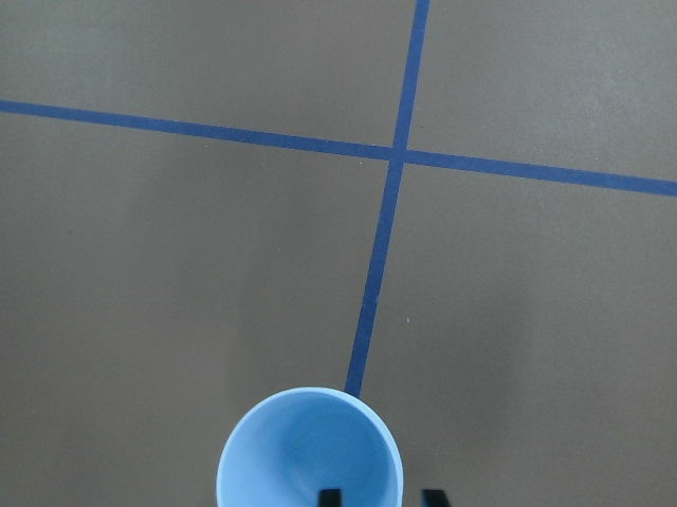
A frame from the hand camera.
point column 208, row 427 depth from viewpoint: 0.309 m
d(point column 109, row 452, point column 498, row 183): 0.309 m
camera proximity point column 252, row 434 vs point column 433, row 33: point column 252, row 434
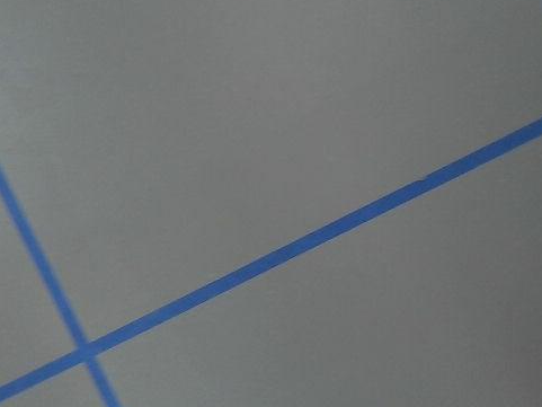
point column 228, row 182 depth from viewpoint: 0.367 m
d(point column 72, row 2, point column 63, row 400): 0.289 m
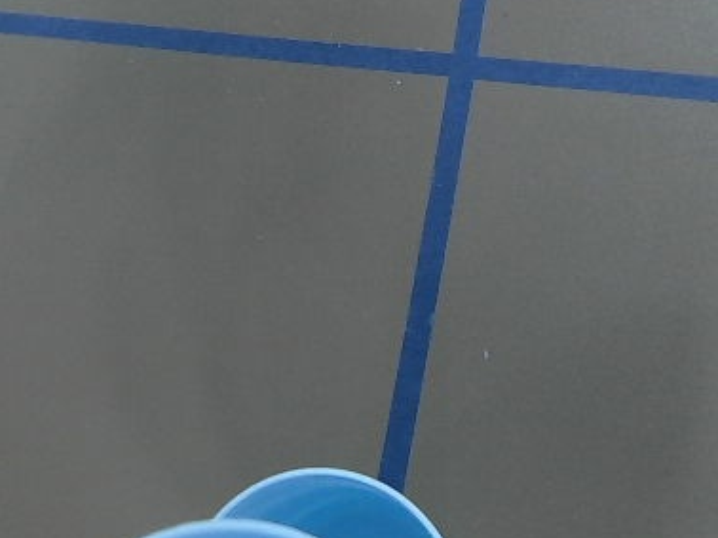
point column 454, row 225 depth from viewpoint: 0.334 m
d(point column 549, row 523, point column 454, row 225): 0.113 m
